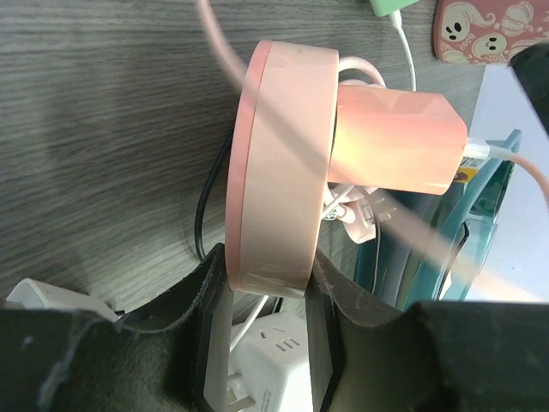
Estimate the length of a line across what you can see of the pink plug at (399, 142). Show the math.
Actual size ≈ 3.7 cm
Endpoints: (394, 189), (406, 91)
Apparent size = √((406 − 394)² + (189 − 91)²) = 99 px
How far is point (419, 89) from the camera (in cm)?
34.5
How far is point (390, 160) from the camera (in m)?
0.11
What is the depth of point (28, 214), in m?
0.11
